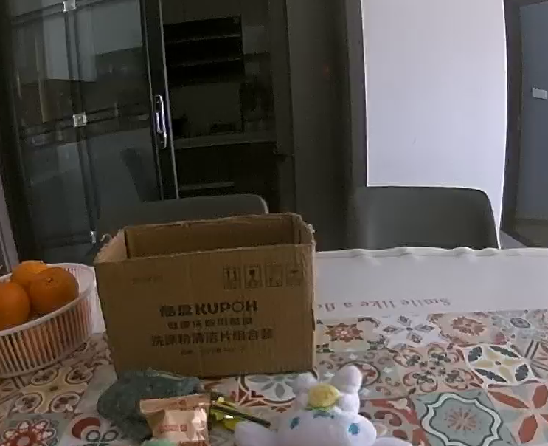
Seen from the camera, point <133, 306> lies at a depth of 1.5 feet.
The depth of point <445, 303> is 2.2 feet.
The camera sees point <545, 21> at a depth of 8.9 feet.
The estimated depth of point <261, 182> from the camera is 6.6 feet.
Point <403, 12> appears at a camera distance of 5.1 feet.
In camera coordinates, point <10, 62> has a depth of 5.3 feet.
